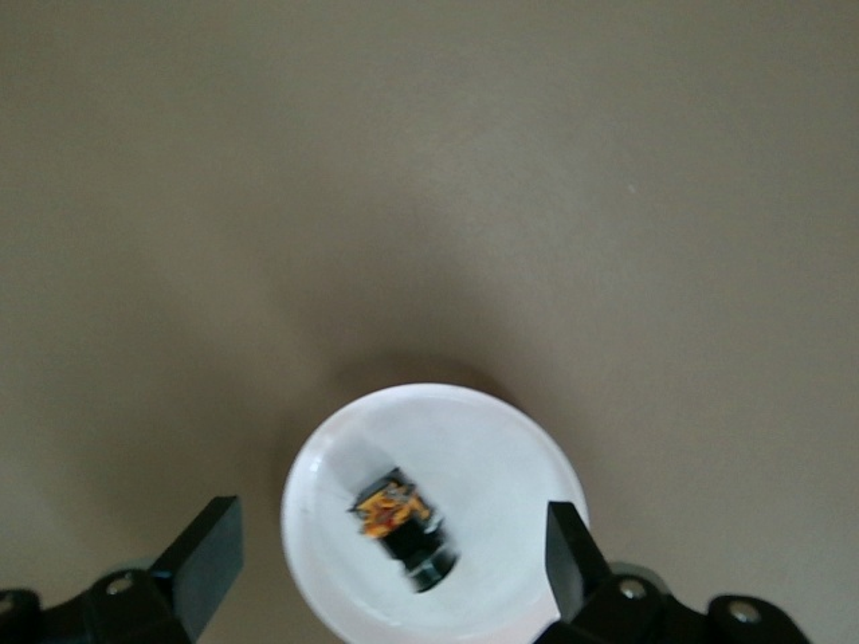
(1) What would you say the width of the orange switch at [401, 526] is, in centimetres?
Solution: 3.5 cm
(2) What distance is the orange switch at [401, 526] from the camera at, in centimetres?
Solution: 29.7 cm
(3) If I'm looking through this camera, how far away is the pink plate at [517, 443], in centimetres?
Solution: 31.1 cm
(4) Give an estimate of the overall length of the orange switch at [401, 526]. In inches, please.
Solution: 2.6 in
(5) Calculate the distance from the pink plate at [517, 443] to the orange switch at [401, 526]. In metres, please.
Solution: 0.083 m
